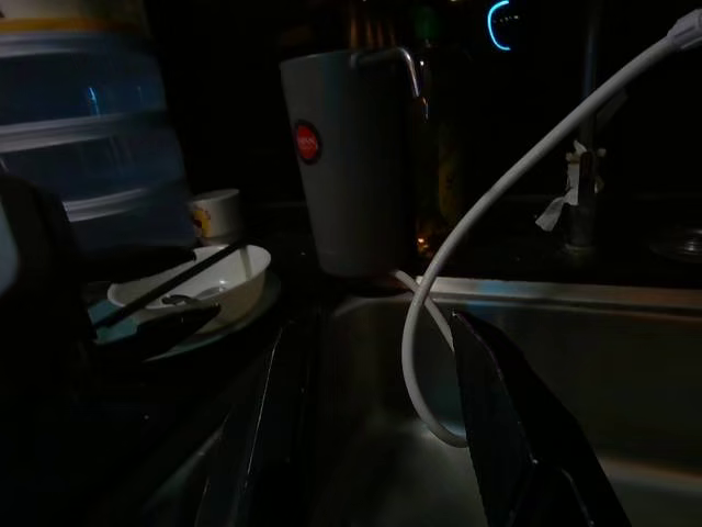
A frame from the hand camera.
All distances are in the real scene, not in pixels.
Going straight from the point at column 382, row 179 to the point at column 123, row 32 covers 42 centimetres.
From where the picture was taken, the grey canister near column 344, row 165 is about 46 centimetres away.
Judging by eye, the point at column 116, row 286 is 43 centimetres from the camera.
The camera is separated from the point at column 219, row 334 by 41 centimetres.
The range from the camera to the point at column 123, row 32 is 60 centimetres.
